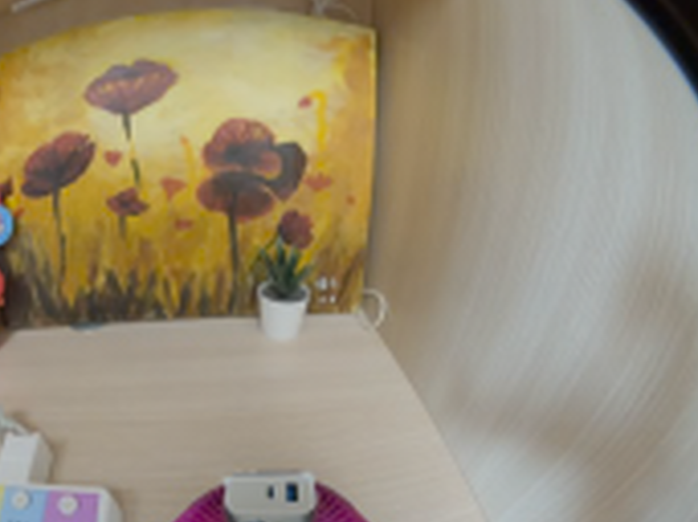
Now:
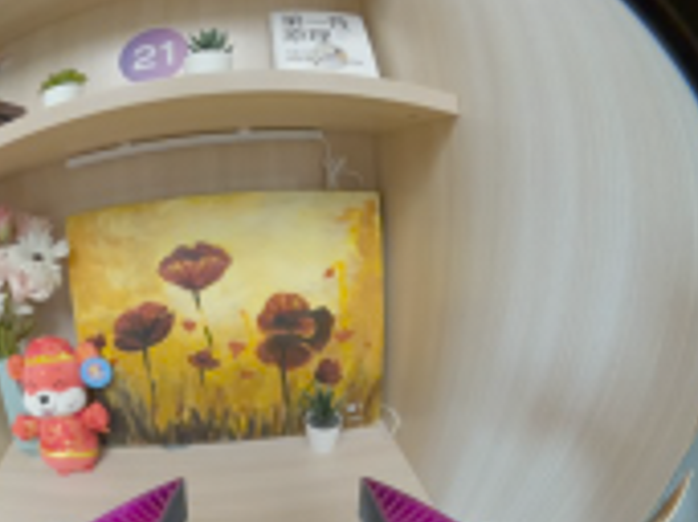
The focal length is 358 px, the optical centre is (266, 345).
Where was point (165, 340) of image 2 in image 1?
[81, 178]
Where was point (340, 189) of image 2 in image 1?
[328, 18]
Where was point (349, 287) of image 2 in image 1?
[329, 123]
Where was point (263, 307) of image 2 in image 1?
[212, 136]
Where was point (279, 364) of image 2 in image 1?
[228, 212]
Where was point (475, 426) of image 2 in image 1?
[519, 301]
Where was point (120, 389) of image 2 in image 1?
[24, 249]
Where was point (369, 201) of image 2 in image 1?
[363, 36]
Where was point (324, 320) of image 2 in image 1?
[294, 158]
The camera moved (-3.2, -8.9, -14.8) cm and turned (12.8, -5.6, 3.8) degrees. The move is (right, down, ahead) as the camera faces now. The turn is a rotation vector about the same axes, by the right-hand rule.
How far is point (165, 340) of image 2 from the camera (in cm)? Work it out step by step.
Same point in image 1: (81, 178)
Lens distortion: too large to triangulate
Depth ≈ 53.9 cm
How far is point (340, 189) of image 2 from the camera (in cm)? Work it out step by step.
Same point in image 1: (328, 18)
Lens distortion: too large to triangulate
Depth ≈ 52.7 cm
